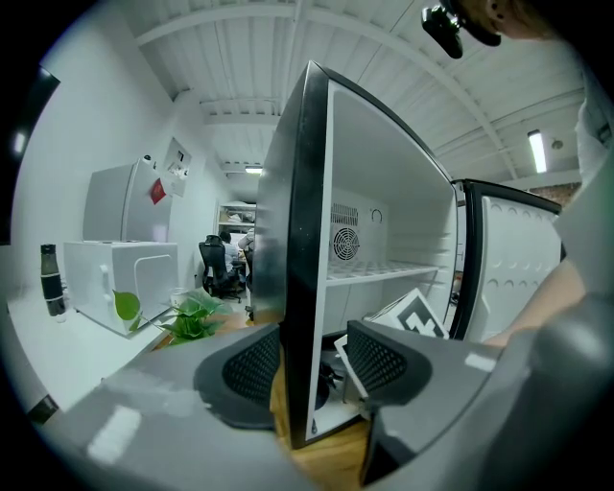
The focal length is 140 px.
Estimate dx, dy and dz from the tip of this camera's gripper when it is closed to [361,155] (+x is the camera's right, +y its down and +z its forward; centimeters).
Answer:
(6.9, -20.5, 9.5)

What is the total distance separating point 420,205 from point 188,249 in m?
2.754

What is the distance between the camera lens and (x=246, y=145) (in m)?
2.401

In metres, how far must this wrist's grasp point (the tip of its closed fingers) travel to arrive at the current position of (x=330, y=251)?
0.236

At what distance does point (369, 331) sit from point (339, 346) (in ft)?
0.219

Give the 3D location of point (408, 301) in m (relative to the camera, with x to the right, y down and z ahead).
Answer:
(0.087, 0.048, 0.115)

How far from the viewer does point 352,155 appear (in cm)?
20.8

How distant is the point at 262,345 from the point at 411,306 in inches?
4.92

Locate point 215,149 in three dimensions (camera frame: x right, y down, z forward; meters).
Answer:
(-2.071, -2.110, 2.344)

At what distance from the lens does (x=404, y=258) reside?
0.382 m

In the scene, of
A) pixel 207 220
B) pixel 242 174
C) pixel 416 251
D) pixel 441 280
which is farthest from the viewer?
pixel 242 174

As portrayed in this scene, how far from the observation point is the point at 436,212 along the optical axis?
30.0 cm

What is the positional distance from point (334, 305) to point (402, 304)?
0.274m

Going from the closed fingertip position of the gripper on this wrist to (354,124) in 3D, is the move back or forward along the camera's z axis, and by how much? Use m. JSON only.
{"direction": "forward", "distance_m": 0.029}

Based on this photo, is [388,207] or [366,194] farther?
[388,207]

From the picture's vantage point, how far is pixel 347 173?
0.267 m

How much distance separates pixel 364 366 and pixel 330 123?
0.176m

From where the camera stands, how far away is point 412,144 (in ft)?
0.512

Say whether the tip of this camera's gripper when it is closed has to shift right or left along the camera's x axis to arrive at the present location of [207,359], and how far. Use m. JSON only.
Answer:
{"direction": "left", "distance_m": 0.054}

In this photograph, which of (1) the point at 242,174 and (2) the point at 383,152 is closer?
(2) the point at 383,152

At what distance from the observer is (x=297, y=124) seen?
0.084 metres

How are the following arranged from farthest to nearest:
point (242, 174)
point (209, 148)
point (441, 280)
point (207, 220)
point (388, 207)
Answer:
point (242, 174) > point (207, 220) > point (209, 148) > point (388, 207) > point (441, 280)

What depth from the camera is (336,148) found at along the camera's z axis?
7.49 inches

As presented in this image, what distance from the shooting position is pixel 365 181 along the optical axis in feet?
0.974

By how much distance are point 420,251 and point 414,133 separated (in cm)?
29.1

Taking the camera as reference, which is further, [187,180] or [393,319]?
[187,180]

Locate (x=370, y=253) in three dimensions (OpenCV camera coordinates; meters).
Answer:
(0.167, 0.014, 0.406)
